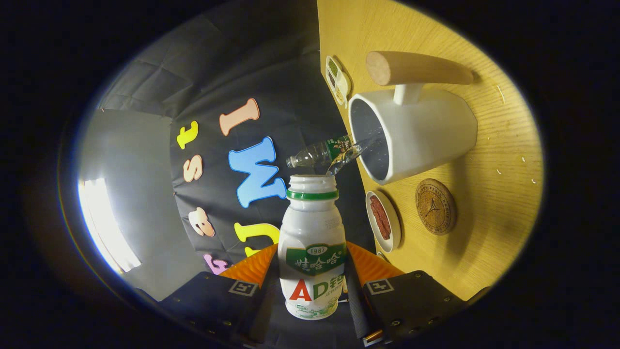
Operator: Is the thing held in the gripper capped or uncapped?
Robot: It is uncapped, with its mouth open.
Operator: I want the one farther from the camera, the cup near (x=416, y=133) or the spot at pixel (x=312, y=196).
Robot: the spot at pixel (x=312, y=196)
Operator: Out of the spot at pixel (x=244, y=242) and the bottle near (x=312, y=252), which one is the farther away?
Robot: the spot at pixel (x=244, y=242)
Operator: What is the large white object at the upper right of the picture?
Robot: It is a white mug with a wooden handle.
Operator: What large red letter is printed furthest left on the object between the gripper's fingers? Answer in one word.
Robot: A
